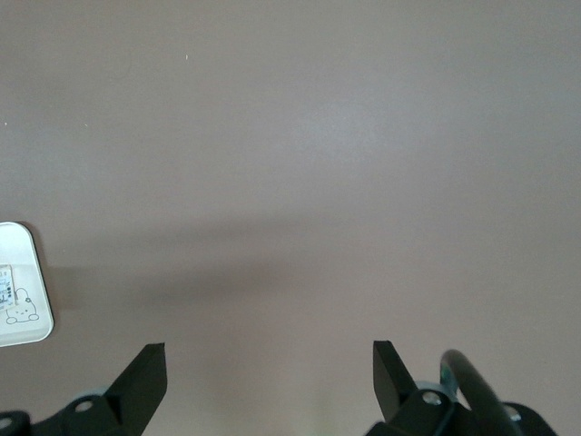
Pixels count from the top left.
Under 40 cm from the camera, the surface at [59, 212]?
nope
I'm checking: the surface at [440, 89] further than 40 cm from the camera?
yep
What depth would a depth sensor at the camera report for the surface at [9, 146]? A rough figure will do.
59 cm
